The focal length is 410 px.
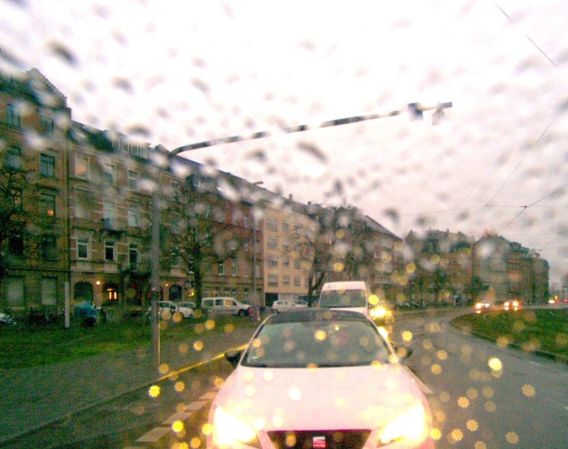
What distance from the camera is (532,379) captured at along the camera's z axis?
7464 millimetres

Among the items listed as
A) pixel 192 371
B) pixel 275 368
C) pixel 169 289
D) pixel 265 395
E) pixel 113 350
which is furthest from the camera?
pixel 169 289

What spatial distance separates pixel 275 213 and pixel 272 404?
59143mm

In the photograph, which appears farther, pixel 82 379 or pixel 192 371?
pixel 192 371

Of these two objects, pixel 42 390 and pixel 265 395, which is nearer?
pixel 265 395

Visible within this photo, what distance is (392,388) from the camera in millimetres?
3268

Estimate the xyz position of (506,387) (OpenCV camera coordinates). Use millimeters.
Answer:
(4094, 2941, 6914)

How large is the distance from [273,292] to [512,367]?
51946mm

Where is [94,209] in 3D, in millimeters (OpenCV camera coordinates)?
(-17359, -1142, 40132)

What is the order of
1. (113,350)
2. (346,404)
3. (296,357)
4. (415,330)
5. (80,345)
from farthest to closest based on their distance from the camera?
(415,330) → (80,345) → (113,350) → (296,357) → (346,404)

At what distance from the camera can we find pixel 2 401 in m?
6.73

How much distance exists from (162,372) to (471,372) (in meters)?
7.15

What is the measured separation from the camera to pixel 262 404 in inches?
120

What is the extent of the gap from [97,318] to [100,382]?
15.1m

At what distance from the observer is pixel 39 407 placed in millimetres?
6530

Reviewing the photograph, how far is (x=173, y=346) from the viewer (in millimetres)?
14740

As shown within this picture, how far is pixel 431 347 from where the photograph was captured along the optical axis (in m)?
13.1

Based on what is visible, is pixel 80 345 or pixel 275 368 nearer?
pixel 275 368

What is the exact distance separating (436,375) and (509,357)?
3.30 metres

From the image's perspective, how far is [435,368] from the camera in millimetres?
9092

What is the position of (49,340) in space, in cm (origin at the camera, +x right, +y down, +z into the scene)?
(-956, 476, 1680)

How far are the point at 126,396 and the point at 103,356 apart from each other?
5.16 m

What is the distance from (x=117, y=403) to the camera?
274 inches
